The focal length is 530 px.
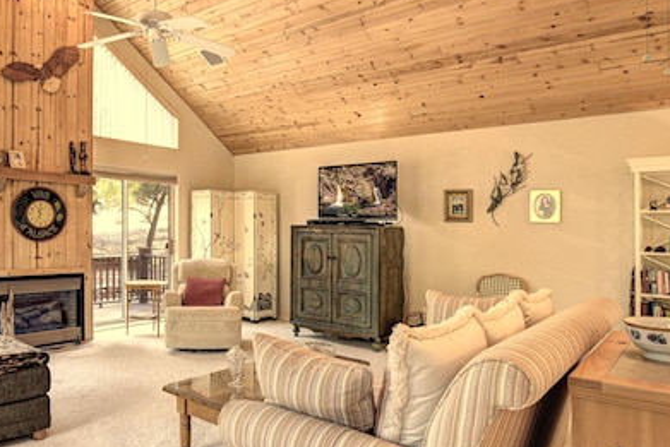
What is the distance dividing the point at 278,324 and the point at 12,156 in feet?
12.9

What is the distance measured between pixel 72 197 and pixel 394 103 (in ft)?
12.2

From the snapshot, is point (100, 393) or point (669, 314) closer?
point (100, 393)

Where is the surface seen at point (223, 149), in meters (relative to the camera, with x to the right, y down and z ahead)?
(-1.72, -1.13, 7.90)

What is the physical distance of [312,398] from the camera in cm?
191

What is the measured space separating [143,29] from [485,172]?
12.8 feet

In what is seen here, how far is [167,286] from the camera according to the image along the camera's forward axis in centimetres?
691

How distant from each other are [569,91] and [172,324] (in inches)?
173

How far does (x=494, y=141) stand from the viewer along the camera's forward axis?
232 inches

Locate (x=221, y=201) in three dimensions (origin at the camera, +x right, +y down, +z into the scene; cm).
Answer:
(-159, -31, 719)

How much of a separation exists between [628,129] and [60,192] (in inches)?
223

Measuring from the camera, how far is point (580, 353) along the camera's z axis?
2230mm

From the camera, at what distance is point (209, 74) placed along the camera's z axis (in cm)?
639

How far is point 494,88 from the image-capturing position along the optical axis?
5292 mm

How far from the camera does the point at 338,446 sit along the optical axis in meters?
1.77

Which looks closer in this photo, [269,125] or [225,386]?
[225,386]

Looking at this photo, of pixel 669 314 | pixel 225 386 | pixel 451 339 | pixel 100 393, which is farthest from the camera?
pixel 669 314

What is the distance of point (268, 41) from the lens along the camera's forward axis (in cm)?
553

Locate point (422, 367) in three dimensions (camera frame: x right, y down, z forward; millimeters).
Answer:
(269, 461, 1760)

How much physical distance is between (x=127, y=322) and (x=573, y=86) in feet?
17.7

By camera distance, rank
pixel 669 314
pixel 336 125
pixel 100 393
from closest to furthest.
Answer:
pixel 100 393, pixel 669 314, pixel 336 125

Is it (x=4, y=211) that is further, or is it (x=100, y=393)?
(x=4, y=211)

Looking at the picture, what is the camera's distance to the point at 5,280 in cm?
497
